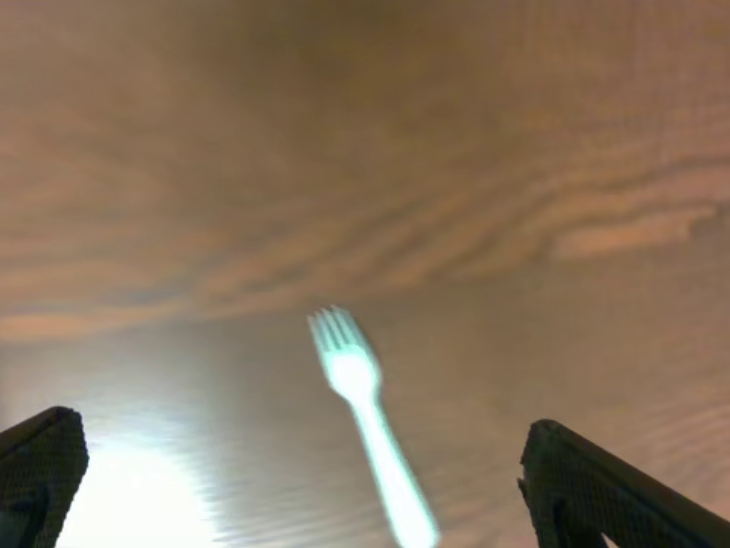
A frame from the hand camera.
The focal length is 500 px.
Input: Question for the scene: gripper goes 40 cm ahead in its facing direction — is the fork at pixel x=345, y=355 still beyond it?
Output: No.
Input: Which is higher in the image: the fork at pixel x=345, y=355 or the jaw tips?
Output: The fork at pixel x=345, y=355.
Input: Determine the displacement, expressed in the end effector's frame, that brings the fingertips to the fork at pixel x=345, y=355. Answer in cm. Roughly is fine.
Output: Right: 3 cm; down: 10 cm; forward: 17 cm.
